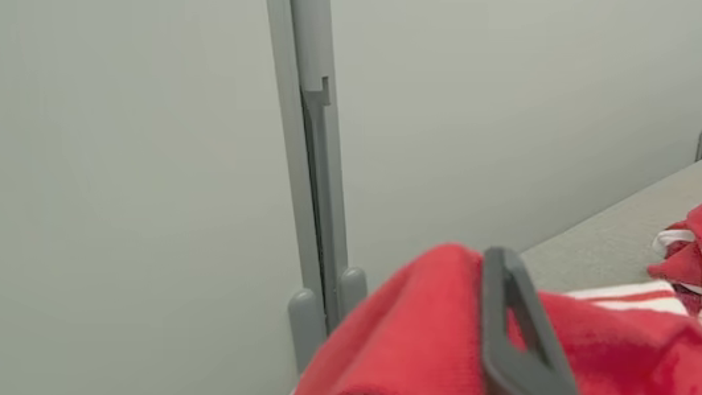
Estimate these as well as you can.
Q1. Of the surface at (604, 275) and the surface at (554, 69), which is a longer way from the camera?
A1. surface at (554, 69)

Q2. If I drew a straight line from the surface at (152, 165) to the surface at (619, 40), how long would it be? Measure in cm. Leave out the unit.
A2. 80.7

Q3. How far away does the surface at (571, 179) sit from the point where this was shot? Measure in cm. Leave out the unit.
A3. 111.9

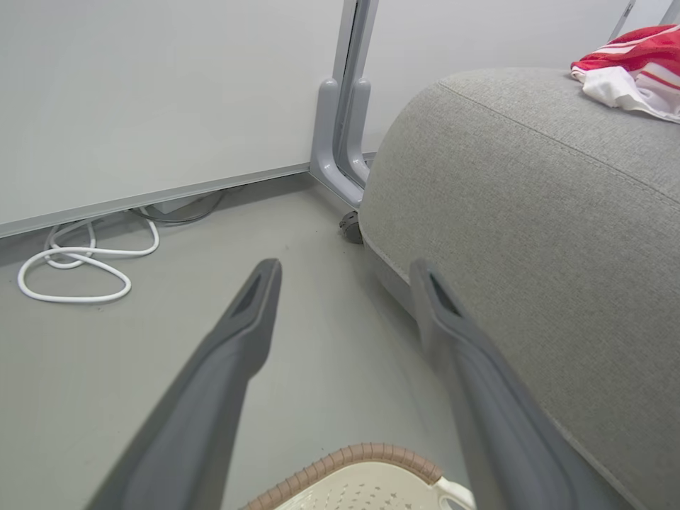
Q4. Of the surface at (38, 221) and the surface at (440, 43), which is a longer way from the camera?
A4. surface at (440, 43)

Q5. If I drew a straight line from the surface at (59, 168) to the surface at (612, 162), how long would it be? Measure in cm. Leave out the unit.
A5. 60.4

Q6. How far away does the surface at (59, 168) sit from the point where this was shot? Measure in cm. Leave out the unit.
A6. 44.4

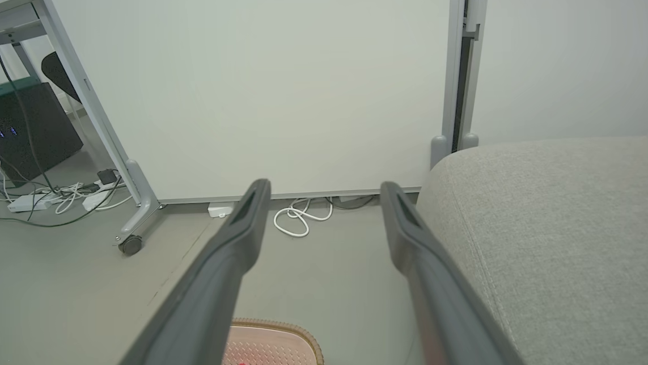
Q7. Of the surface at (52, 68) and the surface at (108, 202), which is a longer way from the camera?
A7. surface at (52, 68)

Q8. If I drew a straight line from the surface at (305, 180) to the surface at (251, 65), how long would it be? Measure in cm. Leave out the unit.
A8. 35.3

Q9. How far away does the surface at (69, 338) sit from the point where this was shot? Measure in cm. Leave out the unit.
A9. 63.4

